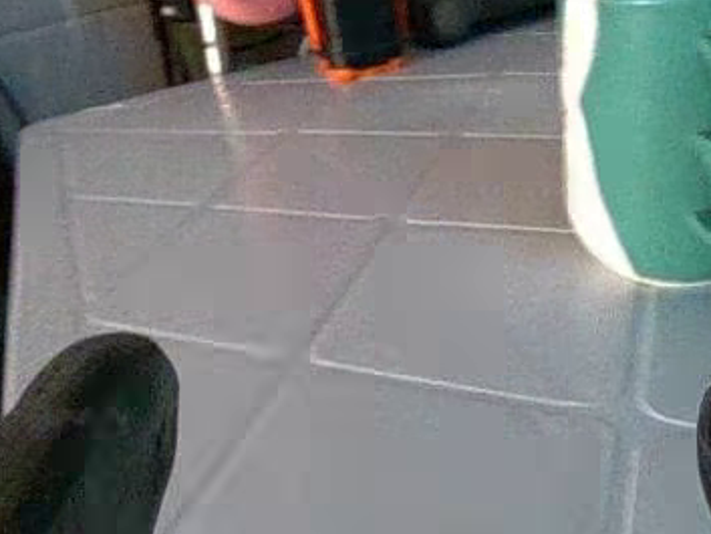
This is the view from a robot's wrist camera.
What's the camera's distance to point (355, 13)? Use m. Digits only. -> 0.573
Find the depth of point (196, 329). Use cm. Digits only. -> 30.3
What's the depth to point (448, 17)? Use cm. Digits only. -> 60.9
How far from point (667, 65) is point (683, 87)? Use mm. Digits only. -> 8
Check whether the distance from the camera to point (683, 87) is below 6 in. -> No
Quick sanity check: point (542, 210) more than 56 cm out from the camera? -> No
